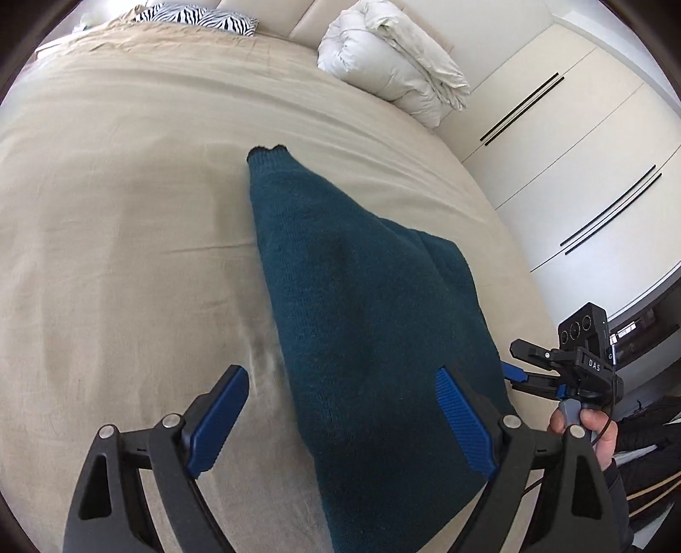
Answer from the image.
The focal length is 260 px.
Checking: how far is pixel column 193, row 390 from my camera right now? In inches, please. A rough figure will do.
5in
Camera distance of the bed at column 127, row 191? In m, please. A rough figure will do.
0.13m
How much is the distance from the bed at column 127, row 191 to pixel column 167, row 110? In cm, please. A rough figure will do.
15cm
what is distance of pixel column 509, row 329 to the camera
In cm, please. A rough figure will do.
39cm
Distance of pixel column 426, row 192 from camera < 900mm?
Yes
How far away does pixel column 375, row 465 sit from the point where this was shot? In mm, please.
119mm
